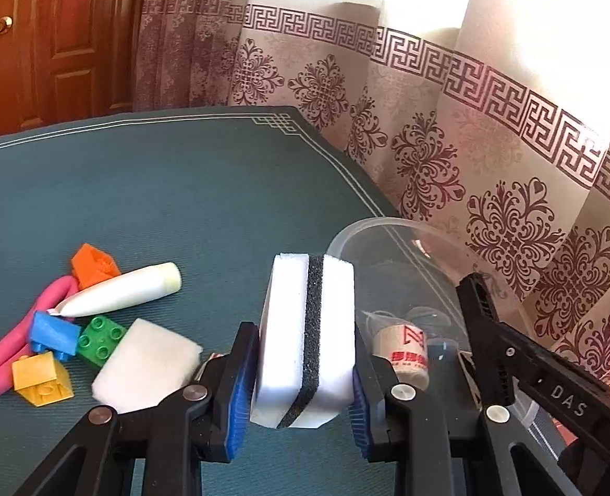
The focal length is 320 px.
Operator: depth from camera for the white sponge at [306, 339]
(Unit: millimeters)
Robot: Depth: 90 mm.
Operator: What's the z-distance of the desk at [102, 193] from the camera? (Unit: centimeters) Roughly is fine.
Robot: I'd estimate 29 cm.
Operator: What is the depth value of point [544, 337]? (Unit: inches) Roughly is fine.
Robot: Around 11 in.
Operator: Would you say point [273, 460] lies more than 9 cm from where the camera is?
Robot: yes
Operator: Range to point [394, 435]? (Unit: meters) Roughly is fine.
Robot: Its depth is about 0.07 m.
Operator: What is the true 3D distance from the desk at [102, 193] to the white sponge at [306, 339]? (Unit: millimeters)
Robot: That's roughly 300 mm.
